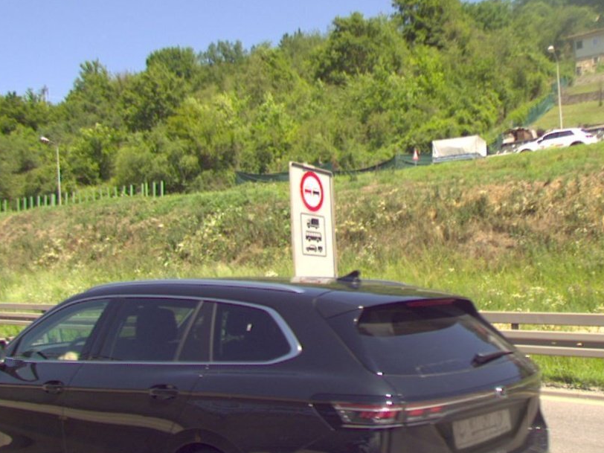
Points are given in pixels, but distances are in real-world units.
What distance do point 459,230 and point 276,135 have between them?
39593 millimetres

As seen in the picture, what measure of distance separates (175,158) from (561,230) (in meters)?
39.8

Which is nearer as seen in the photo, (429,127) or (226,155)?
(429,127)

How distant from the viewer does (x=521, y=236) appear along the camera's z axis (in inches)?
1105

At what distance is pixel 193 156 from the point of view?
61315 mm

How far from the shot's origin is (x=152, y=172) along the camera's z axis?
61.8m

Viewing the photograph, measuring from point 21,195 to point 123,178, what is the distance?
13.0 meters

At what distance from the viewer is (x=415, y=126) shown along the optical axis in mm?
61010

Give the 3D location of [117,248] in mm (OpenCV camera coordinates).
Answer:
(-9748, 1123, 39518)

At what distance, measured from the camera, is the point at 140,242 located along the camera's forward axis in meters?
38.8

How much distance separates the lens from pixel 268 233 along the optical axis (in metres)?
33.4

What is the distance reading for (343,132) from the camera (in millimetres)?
61687

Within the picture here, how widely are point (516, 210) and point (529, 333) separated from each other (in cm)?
2745

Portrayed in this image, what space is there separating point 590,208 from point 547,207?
5.97ft

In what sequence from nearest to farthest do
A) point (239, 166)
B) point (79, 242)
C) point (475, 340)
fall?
point (475, 340) < point (79, 242) < point (239, 166)

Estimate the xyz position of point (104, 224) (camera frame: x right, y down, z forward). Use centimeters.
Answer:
(-1153, -8, 4366)

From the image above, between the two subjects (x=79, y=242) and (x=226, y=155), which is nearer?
(x=79, y=242)

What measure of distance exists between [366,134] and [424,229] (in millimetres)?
35944

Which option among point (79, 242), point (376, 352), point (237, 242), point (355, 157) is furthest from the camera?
point (355, 157)

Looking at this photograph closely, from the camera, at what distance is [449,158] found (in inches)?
1610

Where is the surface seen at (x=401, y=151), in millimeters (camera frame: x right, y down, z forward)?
(7956, -5775, 59445)

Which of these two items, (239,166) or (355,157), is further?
(239,166)

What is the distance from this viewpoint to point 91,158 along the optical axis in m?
72.4
